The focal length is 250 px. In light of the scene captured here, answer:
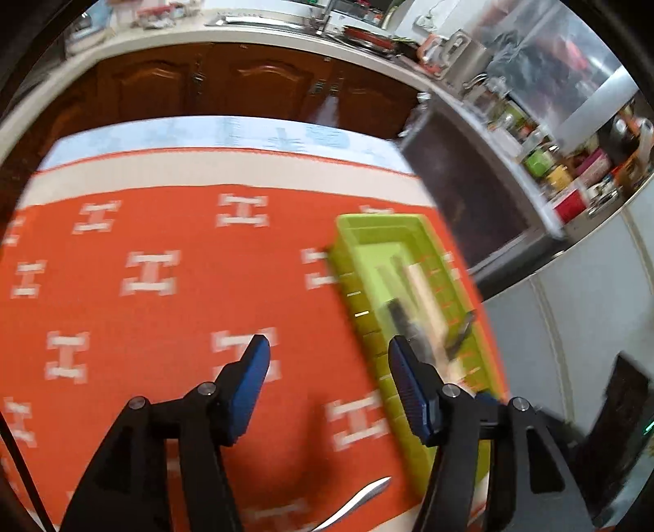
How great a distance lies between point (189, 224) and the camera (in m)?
0.221

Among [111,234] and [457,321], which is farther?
[457,321]

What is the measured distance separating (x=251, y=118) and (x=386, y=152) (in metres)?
0.258

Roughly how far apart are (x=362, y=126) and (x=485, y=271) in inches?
26.02

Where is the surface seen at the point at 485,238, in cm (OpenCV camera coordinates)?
(46.4, -11.2, 61.4)

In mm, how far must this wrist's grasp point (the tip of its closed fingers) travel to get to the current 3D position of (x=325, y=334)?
93

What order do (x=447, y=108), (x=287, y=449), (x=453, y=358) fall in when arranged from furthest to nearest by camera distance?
(x=447, y=108), (x=453, y=358), (x=287, y=449)

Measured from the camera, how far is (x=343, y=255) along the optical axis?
0.234 m

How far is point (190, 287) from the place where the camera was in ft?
0.643

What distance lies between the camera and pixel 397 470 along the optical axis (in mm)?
180

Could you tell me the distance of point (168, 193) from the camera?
22.8 centimetres

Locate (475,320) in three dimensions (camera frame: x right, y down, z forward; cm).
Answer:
(16.0, 4.6, 23.0)

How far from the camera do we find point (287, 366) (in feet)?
0.647

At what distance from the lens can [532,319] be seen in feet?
1.604

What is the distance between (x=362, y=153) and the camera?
1.299 ft

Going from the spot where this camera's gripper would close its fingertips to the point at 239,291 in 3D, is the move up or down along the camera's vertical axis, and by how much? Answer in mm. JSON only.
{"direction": "up", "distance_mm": 22}

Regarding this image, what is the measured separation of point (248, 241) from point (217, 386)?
0.181 m

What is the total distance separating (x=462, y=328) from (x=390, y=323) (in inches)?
3.64

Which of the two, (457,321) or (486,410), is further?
(457,321)

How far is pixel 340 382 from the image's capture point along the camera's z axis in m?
0.206

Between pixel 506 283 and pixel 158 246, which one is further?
pixel 506 283

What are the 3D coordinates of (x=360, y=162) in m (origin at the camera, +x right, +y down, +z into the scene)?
(0.058, -0.187, 0.378)

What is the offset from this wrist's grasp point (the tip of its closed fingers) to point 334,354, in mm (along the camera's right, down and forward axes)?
(9, 34, 86)

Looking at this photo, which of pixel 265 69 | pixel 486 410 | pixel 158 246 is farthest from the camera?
pixel 265 69

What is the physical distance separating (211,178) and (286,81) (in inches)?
22.61

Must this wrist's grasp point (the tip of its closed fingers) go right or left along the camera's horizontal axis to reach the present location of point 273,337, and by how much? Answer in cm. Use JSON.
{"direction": "left", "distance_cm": 4.4}

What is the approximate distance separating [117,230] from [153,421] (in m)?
0.223
